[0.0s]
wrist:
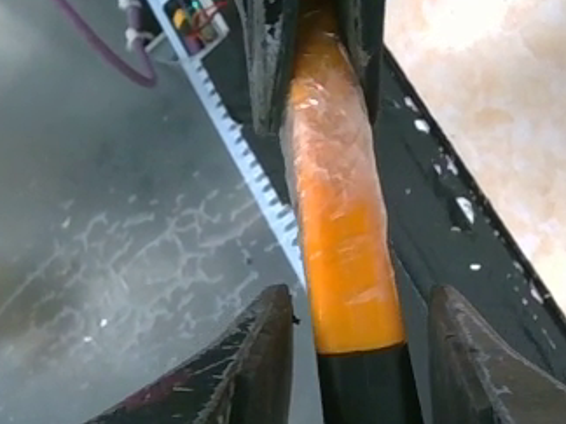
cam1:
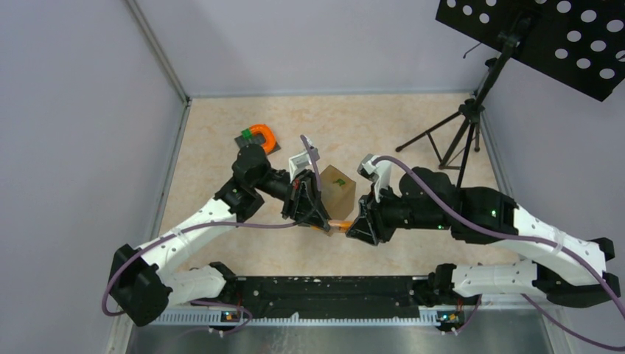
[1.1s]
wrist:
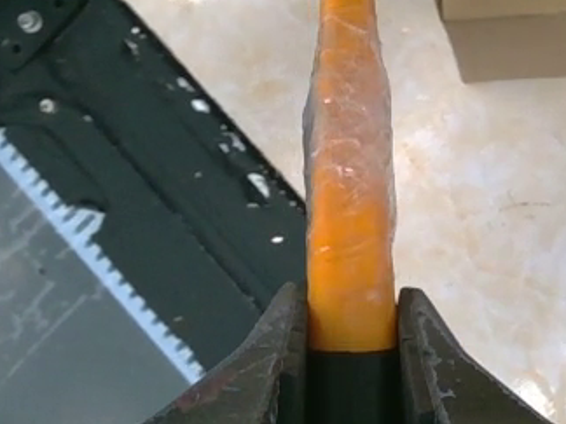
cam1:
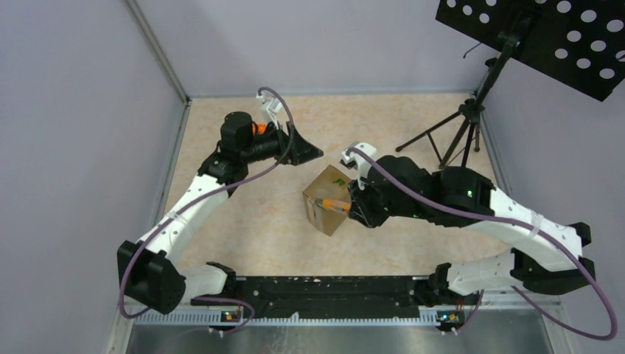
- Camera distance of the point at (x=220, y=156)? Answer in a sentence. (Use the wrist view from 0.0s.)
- The depth is 0.548 metres.
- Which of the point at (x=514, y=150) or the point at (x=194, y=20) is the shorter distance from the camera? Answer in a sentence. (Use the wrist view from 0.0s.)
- The closer one is the point at (x=514, y=150).
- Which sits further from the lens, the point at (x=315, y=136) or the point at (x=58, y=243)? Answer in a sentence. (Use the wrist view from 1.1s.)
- It would be the point at (x=58, y=243).
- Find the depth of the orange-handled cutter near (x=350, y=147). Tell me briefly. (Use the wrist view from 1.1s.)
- 0.141 metres, roughly.
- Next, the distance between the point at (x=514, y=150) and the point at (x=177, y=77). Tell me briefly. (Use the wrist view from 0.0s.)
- About 0.262 metres, straight-line.
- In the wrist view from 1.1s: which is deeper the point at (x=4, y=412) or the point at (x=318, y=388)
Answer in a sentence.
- I'd go with the point at (x=4, y=412).
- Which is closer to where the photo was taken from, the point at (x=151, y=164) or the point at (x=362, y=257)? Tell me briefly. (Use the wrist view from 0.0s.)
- The point at (x=362, y=257), I think.
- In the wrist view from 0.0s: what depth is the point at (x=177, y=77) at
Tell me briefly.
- Maybe 0.575 metres.
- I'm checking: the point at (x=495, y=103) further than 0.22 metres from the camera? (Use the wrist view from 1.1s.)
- Yes
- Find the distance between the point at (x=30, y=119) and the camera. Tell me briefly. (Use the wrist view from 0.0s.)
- 0.652 metres from the camera.
